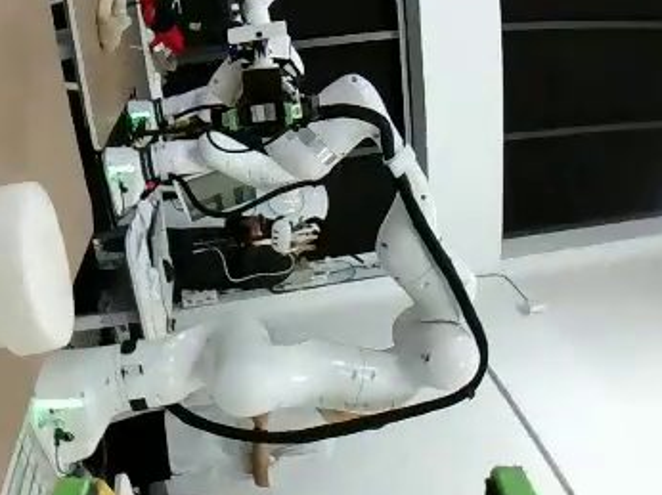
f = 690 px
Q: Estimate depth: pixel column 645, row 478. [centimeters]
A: Estimated at 322.3cm.
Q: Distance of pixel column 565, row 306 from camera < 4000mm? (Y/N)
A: N.
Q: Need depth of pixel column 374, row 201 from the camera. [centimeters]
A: Somewhere near 538.3cm.
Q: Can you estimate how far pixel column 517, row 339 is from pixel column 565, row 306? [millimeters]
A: I'd say 548mm.
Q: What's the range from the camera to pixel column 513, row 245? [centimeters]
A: 538.4cm or so.
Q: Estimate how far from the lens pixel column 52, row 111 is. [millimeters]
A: Estimated at 918mm.
